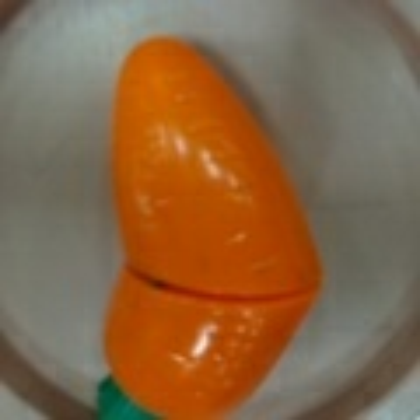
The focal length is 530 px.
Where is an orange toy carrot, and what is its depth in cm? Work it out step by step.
Pixel: (222, 271)
Edge pixels: (125, 227), (310, 235)
Apparent span = sqrt((310 - 125)^2 + (235 - 227)^2) = 185 px
Real span ≈ 3.1 cm
Depth = focal length * real span / apparent span = 530 * 3.1 / 185 = 8.9 cm
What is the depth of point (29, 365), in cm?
12.7
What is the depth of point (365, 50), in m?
0.103
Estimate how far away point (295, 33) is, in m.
0.102
